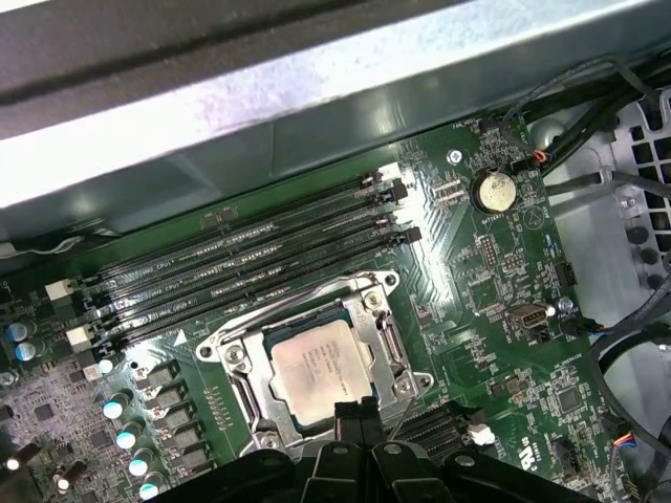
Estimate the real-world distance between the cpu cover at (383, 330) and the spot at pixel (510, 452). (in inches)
4.0 in.
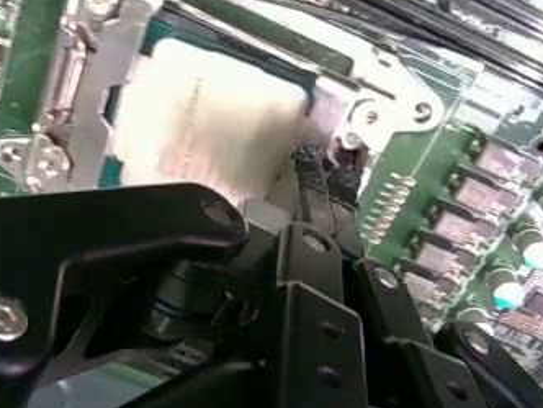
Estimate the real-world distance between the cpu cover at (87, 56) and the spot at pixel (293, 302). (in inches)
3.7 in.
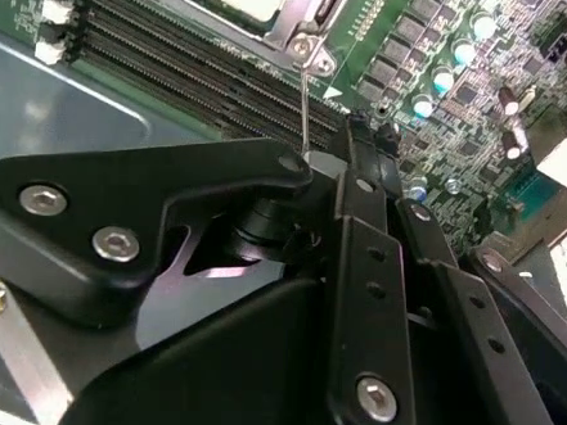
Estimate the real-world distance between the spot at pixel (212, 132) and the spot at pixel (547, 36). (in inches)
6.0 in.
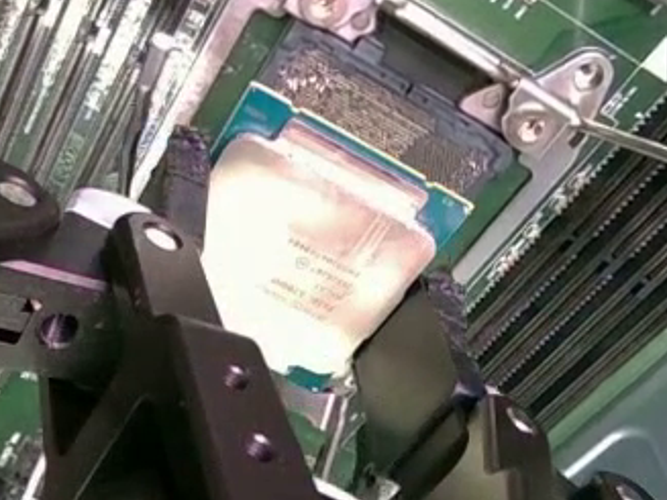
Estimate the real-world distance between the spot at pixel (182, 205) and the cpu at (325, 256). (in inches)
1.3 in.
